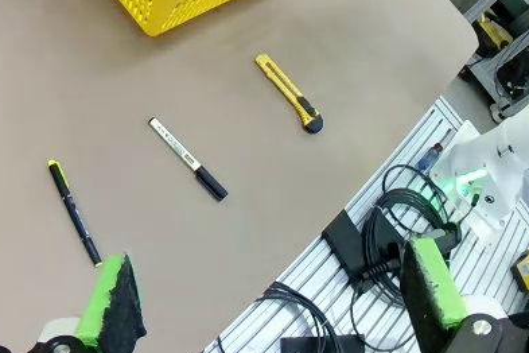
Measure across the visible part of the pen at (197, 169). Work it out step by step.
True size ≈ 13.5 cm
Endpoints: (151, 119), (223, 197)
Apparent size = √((223 − 151)² + (197 − 119)²) = 106 px
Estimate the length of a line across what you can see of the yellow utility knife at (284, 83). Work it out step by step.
True size ≈ 14.1 cm
Endpoints: (263, 54), (318, 130)
Apparent size = √((318 − 263)² + (130 − 54)²) = 94 px
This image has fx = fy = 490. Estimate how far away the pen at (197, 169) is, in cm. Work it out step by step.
Distance = focal length × true size ÷ apparent size = 490 × 13.5 ÷ 106 = 62.4 cm
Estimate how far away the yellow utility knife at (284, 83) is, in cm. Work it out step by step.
Distance = focal length × true size ÷ apparent size = 490 × 14.1 ÷ 94 = 73.5 cm
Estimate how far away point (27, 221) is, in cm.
50.2
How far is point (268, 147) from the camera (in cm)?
67.6
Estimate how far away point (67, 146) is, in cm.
56.4
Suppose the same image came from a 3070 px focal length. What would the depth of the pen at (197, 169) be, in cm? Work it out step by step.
Distance = focal length × true size ÷ apparent size = 3070 × 13.5 ÷ 106 = 391.0 cm
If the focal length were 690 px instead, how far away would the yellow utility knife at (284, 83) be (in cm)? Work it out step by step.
Distance = focal length × true size ÷ apparent size = 690 × 14.1 ÷ 94 = 103.5 cm
